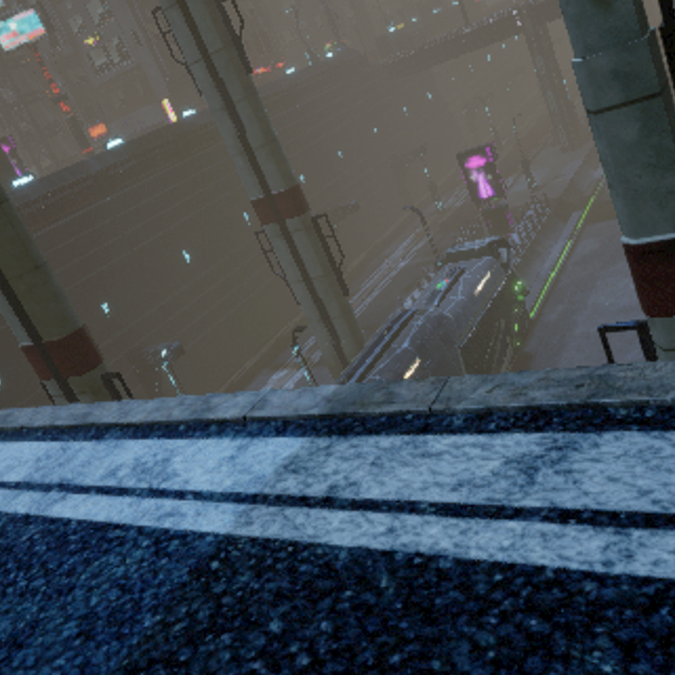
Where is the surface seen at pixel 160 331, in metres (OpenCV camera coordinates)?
(-9.16, -0.54, 35.38)

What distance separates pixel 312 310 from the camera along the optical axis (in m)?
27.1

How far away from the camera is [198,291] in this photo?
123ft

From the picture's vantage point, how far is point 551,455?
104 inches

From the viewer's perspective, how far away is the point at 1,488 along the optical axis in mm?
4593

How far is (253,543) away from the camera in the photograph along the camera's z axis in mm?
2927

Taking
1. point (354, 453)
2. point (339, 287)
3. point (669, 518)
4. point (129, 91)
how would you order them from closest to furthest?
point (669, 518)
point (354, 453)
point (339, 287)
point (129, 91)

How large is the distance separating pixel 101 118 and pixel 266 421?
6018 cm

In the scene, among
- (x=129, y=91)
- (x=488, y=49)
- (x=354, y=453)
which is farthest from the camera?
(x=488, y=49)

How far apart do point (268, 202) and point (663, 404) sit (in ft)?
77.2

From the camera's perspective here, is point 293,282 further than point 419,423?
Yes

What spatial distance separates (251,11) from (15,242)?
49921 mm

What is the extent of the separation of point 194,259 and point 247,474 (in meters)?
35.6

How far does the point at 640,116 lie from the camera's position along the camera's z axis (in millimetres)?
7619

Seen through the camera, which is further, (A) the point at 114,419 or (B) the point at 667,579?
(A) the point at 114,419

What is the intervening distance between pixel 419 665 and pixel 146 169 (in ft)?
122

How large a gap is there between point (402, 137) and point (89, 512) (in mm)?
56992

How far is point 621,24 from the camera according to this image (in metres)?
7.22

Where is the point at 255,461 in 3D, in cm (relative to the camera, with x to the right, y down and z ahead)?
(-41, 61, 353)

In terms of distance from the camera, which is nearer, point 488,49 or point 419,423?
point 419,423

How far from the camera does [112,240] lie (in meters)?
33.5

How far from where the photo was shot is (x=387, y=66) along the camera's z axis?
2184 inches

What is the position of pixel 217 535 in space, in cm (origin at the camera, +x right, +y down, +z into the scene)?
(-53, 85, 309)
